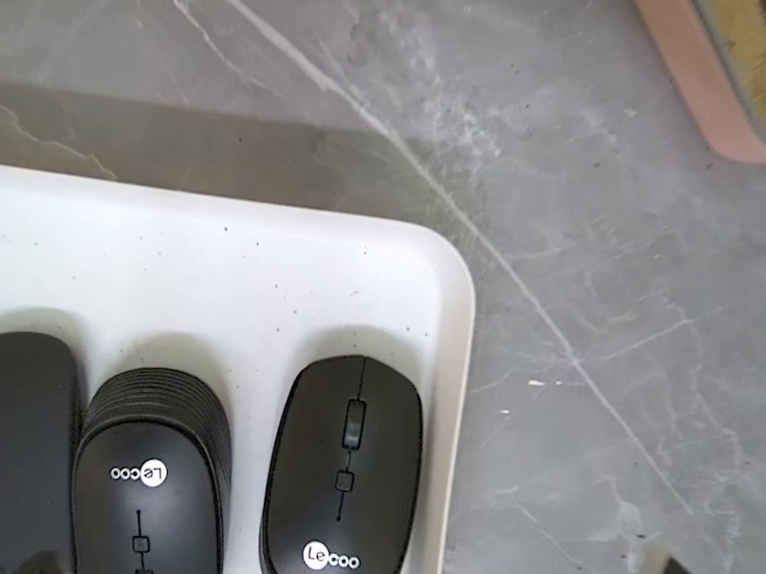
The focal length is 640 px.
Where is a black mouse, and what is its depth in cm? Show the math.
Position in the image: (341, 496)
Edge pixels: (268, 478), (416, 502)
Size in the image = √((416 − 268)² + (502 − 478)²) = 150 px
True size ≈ 5.7 cm
Depth = focal length × true size / size in the image = 640 × 5.7 / 150 = 24.3 cm
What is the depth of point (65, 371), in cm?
25.8
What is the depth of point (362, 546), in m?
0.239
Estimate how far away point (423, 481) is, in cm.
26.5
